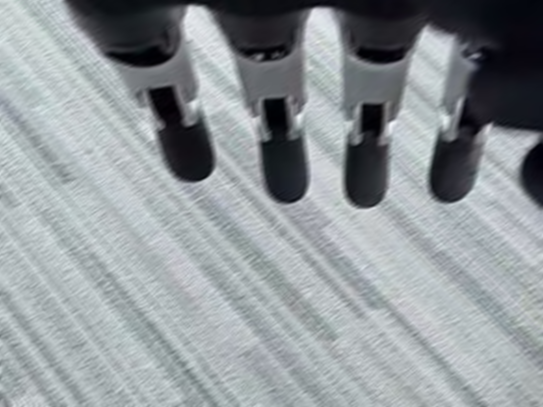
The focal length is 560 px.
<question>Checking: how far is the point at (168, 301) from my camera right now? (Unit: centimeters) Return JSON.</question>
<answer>{"answer_cm": 67.2}</answer>
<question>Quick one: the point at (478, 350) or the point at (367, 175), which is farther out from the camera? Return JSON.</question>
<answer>{"answer": "point at (478, 350)"}</answer>
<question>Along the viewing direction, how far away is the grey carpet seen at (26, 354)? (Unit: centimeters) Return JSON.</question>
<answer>{"answer_cm": 61.9}</answer>
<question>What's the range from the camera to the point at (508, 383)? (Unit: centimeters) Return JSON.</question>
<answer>{"answer_cm": 64.2}</answer>
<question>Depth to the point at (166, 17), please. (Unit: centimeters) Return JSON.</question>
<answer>{"answer_cm": 9.3}</answer>
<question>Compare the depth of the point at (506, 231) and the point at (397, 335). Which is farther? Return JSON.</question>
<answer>{"answer": "point at (506, 231)"}</answer>
